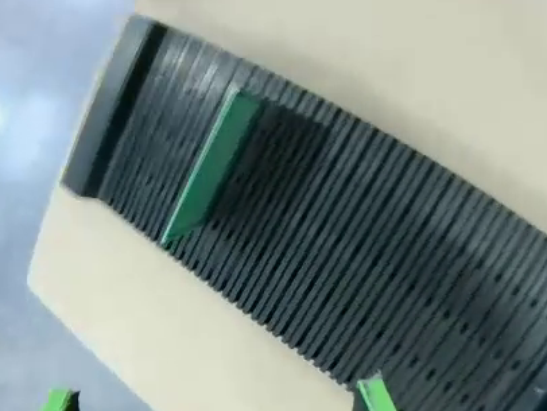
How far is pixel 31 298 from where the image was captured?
6.023ft

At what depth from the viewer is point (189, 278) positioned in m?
0.433

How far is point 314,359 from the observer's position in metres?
0.368

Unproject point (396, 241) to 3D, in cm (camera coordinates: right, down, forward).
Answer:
(8.8, 2.4, 33.8)

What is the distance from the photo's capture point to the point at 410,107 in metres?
0.356

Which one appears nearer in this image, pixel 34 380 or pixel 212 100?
pixel 212 100

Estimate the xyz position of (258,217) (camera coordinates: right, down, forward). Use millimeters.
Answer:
(-12, 9, 384)

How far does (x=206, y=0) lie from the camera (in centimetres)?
42.8

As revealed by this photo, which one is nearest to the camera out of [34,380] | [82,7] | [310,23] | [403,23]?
[403,23]

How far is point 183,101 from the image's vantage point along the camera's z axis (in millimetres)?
410

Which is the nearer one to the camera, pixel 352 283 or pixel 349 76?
pixel 352 283

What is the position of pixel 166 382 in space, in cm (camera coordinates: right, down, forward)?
(-10.3, 17.2, 44.7)

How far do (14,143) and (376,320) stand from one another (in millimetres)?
1940

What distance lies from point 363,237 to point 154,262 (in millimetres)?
206

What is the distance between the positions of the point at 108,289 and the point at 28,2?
1.891 m

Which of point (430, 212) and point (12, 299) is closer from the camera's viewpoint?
point (430, 212)

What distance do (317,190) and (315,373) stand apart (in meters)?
0.149

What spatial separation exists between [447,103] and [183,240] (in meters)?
0.242

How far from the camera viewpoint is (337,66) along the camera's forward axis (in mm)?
379

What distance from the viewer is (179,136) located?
41.3 centimetres

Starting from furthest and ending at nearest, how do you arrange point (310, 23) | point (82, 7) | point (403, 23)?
point (82, 7) > point (310, 23) > point (403, 23)

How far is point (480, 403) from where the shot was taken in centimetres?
31.0

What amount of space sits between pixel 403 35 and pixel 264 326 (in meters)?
0.256
